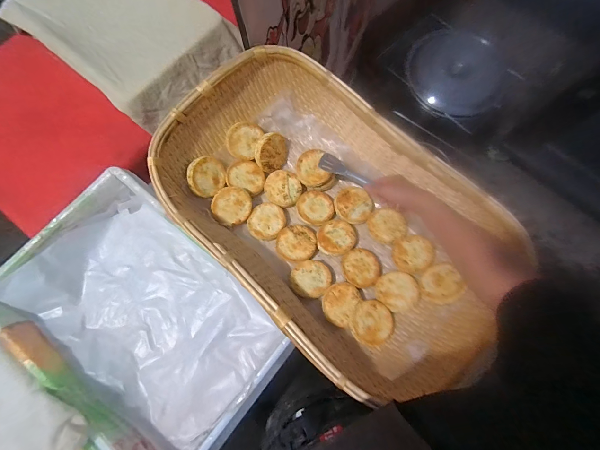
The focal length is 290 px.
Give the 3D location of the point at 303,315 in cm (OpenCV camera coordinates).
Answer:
(0.8, 19.9, 64.6)

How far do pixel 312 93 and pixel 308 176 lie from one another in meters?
0.22

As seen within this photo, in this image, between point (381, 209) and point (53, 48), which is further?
point (53, 48)

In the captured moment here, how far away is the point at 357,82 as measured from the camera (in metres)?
2.02

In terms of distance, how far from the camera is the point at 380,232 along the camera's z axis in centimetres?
76.0

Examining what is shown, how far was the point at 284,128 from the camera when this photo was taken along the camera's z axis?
31.85 inches

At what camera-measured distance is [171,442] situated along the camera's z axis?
0.66 meters

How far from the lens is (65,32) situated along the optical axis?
1.01 meters

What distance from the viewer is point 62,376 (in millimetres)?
647

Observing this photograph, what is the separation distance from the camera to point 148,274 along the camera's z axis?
771 mm

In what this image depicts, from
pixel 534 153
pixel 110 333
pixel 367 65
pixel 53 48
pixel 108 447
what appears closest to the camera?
pixel 108 447

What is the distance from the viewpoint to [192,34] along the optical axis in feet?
3.26

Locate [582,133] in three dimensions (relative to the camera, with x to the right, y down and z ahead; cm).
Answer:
(128.6, -41.9, 128.6)

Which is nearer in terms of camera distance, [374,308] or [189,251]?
[374,308]

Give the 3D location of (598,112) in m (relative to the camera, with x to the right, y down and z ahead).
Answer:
(1.223, -0.459, 1.152)

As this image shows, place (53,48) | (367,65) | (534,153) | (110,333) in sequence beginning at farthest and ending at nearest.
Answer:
(367,65) → (534,153) → (53,48) → (110,333)

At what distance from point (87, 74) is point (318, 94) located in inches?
27.48

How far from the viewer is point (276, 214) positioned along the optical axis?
30.31 inches

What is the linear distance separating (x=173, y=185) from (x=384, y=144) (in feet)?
1.68

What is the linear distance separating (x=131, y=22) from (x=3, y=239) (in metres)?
1.39

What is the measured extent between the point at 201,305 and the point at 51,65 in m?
1.03

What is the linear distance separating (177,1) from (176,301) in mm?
1002

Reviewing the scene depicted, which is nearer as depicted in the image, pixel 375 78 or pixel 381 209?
pixel 381 209
